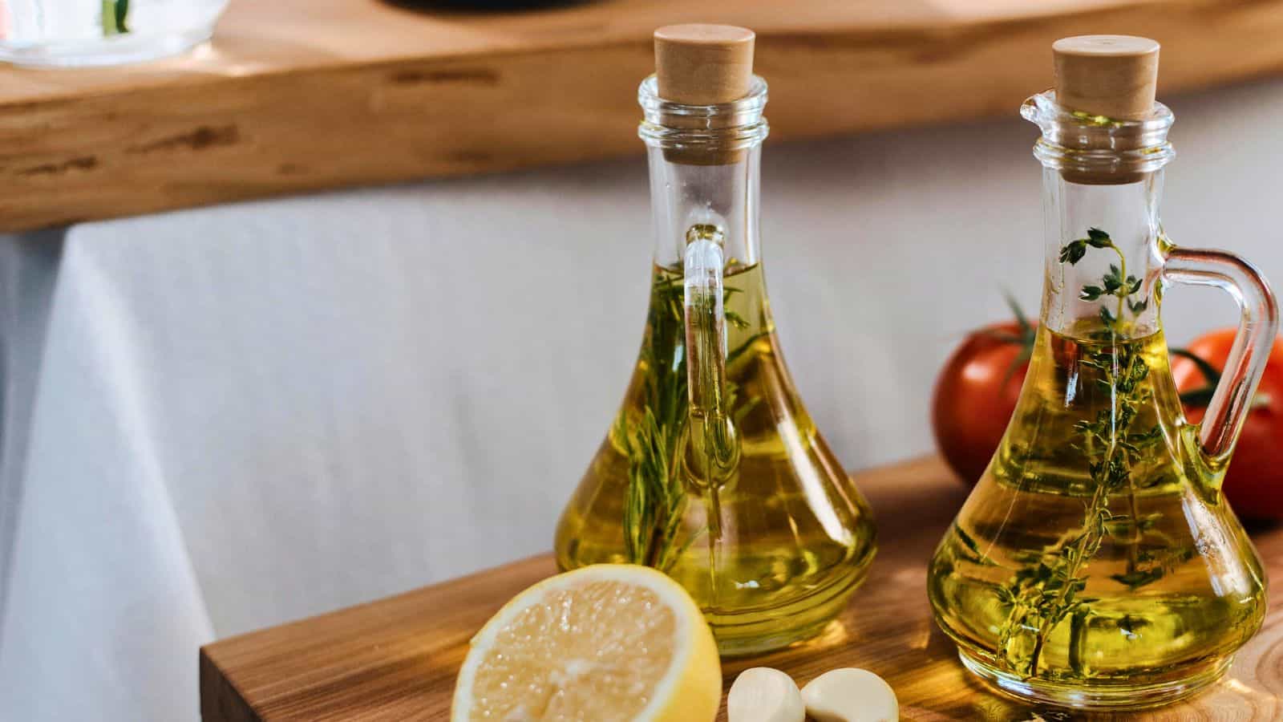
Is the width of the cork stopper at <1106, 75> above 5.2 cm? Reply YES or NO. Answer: NO
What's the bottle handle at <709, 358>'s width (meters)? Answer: roughly 0.010 m
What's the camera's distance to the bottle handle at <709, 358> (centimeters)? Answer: Approximately 58.1 cm.
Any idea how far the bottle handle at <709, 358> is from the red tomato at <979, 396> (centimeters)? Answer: About 17.6 cm.
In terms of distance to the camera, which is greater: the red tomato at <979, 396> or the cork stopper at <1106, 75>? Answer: The red tomato, it's more distant.
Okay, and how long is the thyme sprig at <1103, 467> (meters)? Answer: I make the thyme sprig at <1103, 467> about 0.111 m.
